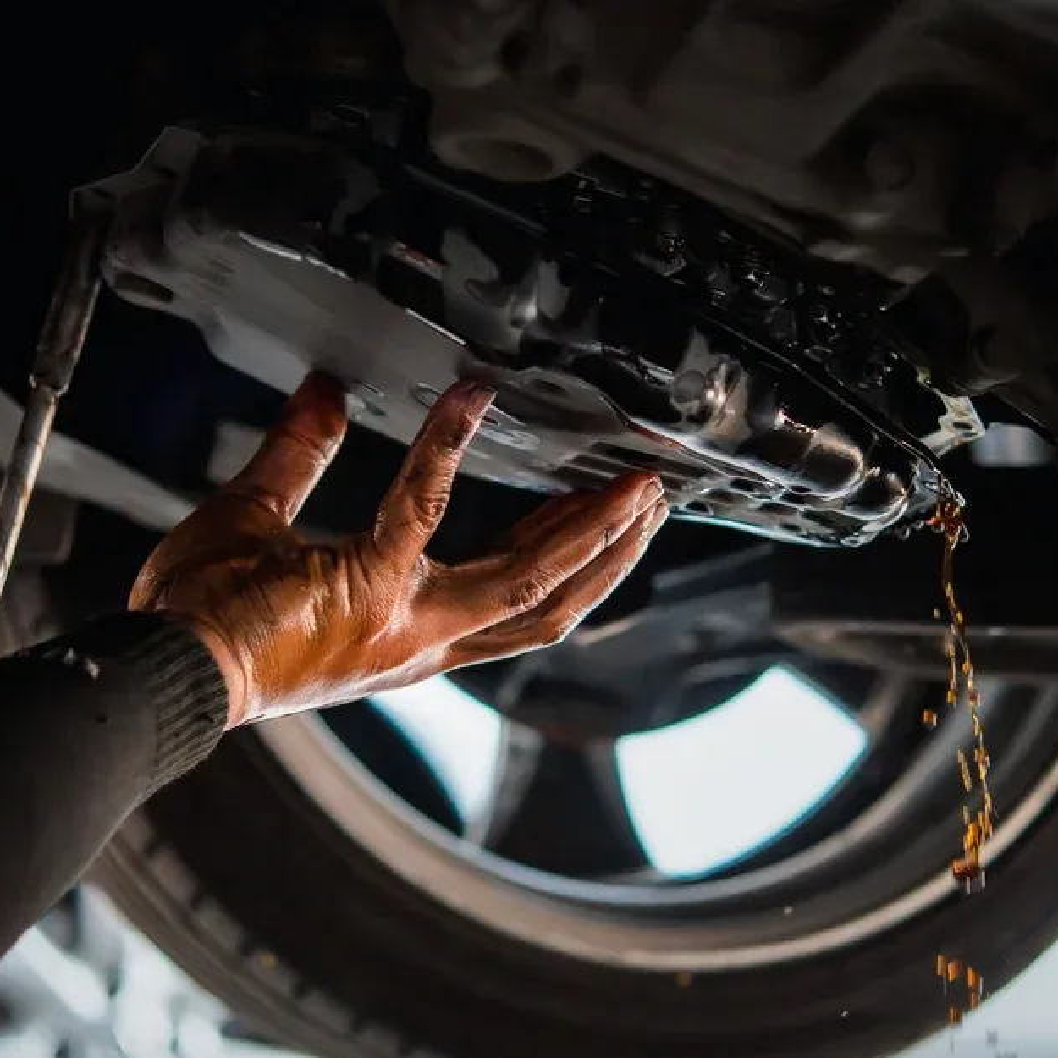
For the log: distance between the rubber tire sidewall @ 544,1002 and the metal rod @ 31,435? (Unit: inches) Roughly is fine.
19 inches.
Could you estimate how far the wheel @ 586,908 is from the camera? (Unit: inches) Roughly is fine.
46 inches.
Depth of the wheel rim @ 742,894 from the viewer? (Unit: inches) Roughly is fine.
47 inches.
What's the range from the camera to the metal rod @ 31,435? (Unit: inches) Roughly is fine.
32 inches.
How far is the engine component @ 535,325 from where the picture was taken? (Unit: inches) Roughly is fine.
28 inches.
